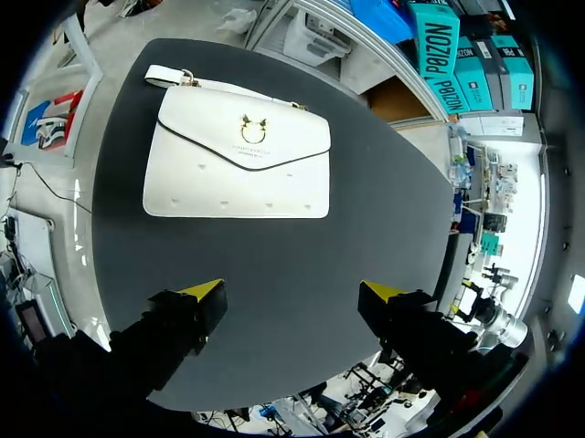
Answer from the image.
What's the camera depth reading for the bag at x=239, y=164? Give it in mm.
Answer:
170
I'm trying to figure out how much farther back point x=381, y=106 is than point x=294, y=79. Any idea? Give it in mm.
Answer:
876
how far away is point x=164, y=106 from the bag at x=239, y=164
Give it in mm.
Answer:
96
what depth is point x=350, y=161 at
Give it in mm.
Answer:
323
